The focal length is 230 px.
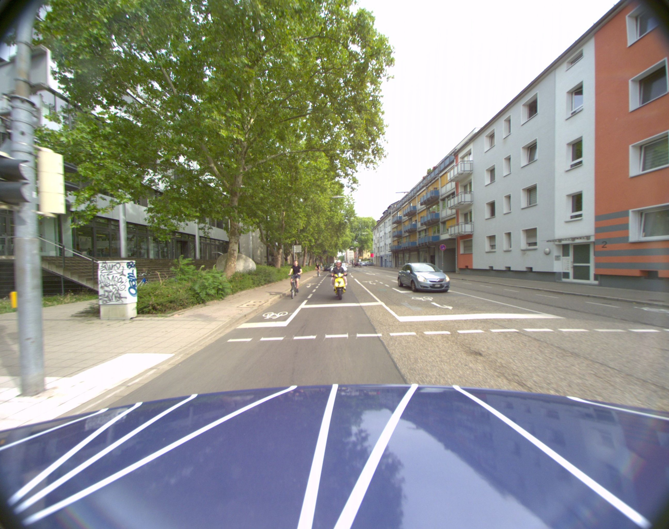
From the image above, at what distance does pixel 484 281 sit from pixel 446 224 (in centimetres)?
1176

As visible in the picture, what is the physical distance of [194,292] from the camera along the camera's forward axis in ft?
26.3

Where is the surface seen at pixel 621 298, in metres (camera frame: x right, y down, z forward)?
(11.06, 1.20, 9.11)

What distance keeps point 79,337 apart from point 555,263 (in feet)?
66.6

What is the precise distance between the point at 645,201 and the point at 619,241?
68.9 inches

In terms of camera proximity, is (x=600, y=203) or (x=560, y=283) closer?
(x=600, y=203)

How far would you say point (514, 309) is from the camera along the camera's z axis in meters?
7.85

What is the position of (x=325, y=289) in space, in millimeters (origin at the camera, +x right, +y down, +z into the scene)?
(-671, 1432, 15030)

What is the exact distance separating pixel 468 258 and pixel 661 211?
13.1 metres

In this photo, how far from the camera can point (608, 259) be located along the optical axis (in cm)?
1082

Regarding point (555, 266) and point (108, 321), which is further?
point (555, 266)

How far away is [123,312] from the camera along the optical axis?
20.7ft

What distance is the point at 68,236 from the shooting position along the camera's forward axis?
1618 centimetres

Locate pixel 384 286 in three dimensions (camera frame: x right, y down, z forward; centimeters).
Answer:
(329, 127, 1580)

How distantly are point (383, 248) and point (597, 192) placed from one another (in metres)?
52.3

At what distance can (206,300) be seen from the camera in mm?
8760

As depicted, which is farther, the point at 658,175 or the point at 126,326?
the point at 658,175

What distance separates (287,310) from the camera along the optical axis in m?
8.69

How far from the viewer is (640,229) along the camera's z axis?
32.6 feet

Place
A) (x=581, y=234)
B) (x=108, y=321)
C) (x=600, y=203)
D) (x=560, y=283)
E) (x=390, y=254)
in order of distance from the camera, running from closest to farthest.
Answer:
1. (x=108, y=321)
2. (x=600, y=203)
3. (x=581, y=234)
4. (x=560, y=283)
5. (x=390, y=254)

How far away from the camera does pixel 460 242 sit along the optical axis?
23585mm

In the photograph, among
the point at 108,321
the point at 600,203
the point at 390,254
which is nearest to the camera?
the point at 108,321

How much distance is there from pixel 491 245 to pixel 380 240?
48.3 meters
